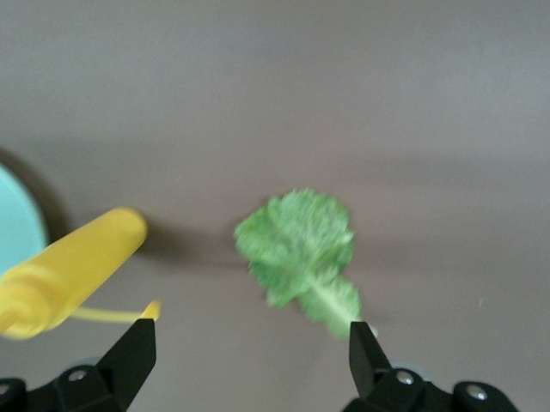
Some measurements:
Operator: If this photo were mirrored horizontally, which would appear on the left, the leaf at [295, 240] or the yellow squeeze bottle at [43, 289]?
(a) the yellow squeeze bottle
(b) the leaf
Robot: (b) the leaf
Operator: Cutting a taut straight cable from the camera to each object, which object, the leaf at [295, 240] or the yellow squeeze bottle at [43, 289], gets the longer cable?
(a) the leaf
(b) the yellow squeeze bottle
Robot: (a) the leaf
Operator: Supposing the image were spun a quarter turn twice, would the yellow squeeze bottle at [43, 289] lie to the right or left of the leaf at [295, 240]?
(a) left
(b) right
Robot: (b) right
